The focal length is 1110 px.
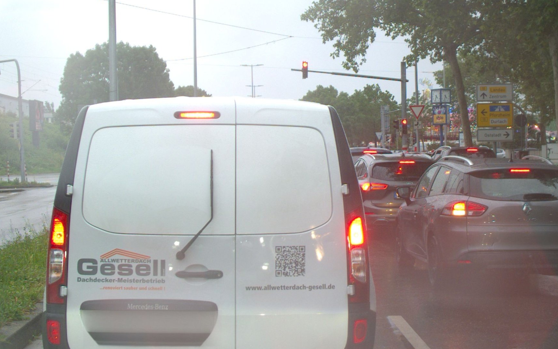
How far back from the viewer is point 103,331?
5.51 meters

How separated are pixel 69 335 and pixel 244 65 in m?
1.58

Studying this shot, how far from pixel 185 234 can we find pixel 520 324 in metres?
6.64

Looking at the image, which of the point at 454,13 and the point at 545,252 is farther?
the point at 454,13

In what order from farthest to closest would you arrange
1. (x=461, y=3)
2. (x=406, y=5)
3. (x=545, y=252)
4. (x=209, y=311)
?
(x=406, y=5), (x=461, y=3), (x=545, y=252), (x=209, y=311)

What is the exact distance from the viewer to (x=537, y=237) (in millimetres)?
11354

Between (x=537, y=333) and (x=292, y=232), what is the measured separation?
6606 millimetres

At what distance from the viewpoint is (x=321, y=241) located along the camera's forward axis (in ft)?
18.2

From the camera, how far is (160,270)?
5.49 metres

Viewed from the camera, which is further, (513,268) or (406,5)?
(406,5)

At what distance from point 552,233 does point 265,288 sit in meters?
6.52

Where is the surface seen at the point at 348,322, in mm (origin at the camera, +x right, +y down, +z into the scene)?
(347, 732, 5517)

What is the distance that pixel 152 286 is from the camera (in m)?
5.50

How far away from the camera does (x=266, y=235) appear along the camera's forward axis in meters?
5.49

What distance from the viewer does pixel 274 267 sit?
5.51m

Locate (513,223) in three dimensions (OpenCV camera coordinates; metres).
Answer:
(2.40, 0.50, 11.38)

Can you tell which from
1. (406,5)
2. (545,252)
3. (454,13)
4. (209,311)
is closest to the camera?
(209,311)

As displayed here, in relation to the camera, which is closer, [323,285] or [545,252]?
[323,285]

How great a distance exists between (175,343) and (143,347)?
172 mm

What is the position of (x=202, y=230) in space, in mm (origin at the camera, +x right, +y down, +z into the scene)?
(-378, 275, 5475)

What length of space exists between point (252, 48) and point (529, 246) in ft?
21.7

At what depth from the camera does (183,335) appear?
5440 millimetres

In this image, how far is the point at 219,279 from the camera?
5.48 metres
